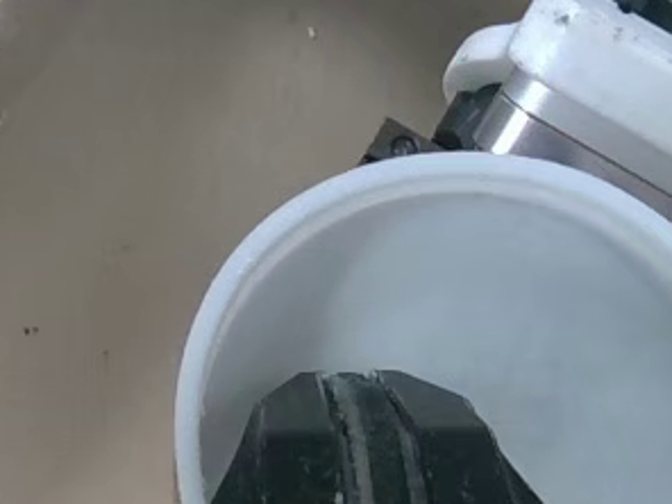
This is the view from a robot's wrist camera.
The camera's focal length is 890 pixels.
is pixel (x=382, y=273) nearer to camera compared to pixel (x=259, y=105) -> yes
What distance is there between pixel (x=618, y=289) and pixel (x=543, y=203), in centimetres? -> 1.3
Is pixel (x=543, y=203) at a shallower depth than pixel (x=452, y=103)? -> yes
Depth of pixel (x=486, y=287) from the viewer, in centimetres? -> 10.1
